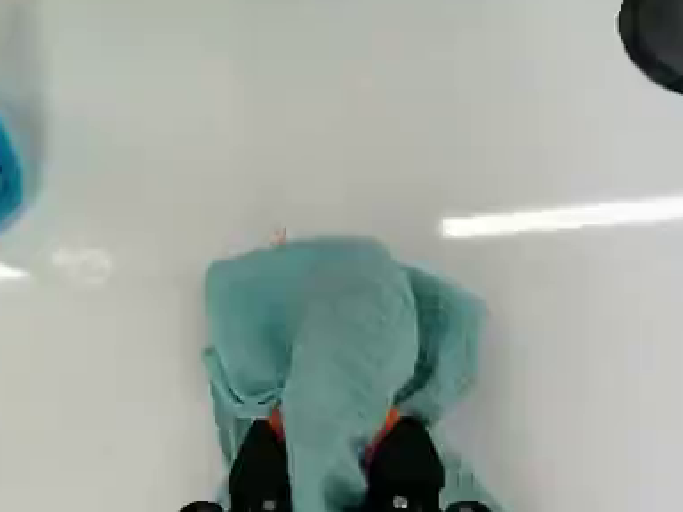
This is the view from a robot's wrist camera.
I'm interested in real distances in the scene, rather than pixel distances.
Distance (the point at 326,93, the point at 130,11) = 13.5 centimeters
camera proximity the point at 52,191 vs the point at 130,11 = the point at 52,191
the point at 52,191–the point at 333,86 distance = 17.6 centimeters
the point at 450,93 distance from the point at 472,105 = 1.5 centimeters
